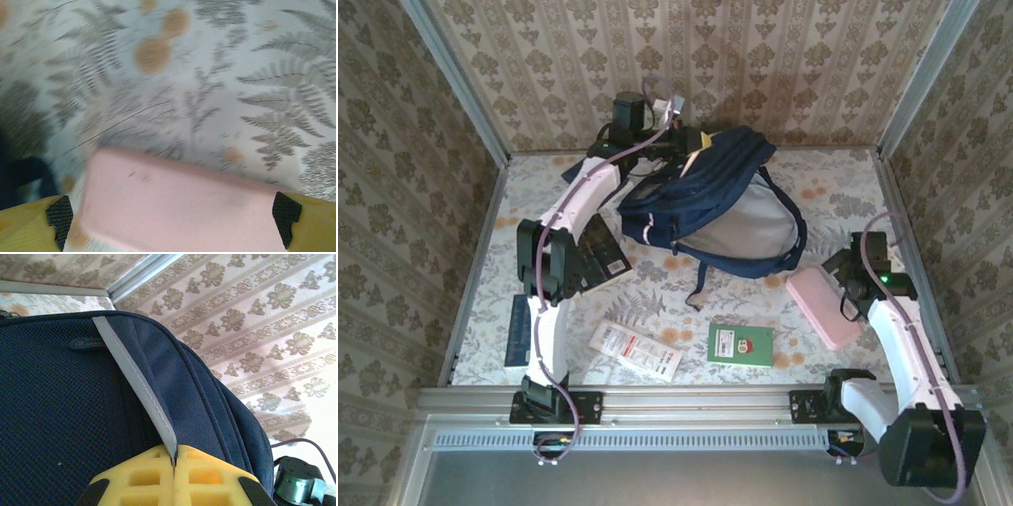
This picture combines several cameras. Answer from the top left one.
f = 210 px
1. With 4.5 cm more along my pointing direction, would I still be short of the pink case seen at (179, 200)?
Yes.
